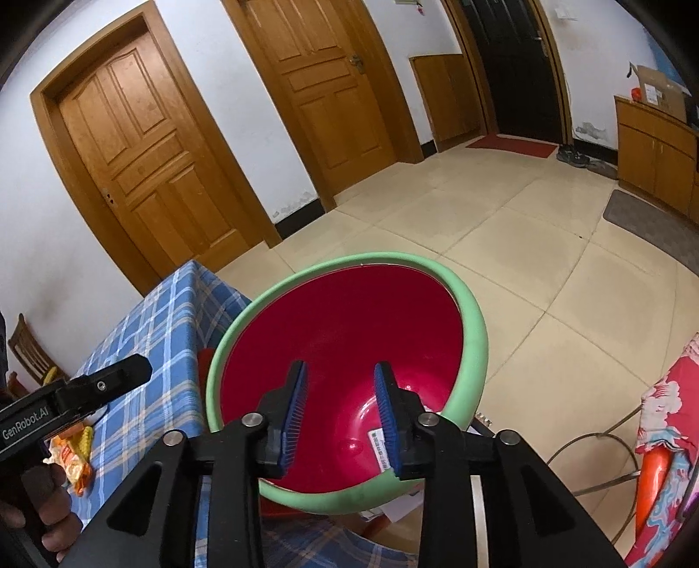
Q: Depth of point 317,152 from the viewer?
(1) 172 cm
(2) 331 cm
A: 1
Q: please estimate depth for point 423,144
(1) 187 cm
(2) 108 cm
A: 1
Q: Next, the distance between point 317,152 and point 392,254.
(1) 290 cm
(2) 179 cm
A: 2
